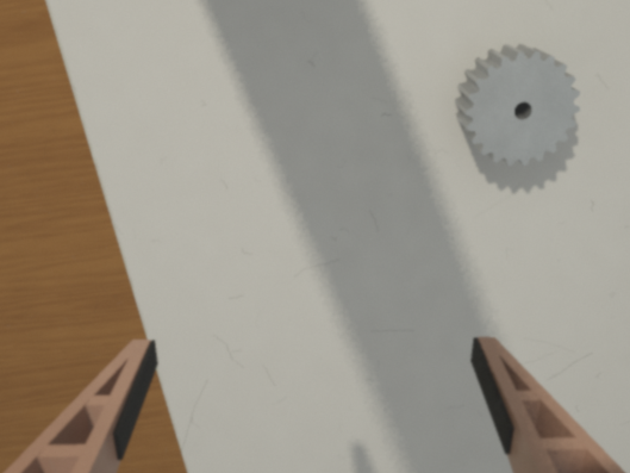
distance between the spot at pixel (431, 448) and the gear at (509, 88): 22.4 cm
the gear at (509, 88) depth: 27.4 cm
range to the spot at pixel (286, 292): 34.1 cm
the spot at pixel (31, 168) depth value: 95.8 cm
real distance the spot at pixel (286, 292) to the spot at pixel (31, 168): 74.6 cm
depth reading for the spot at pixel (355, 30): 28.7 cm
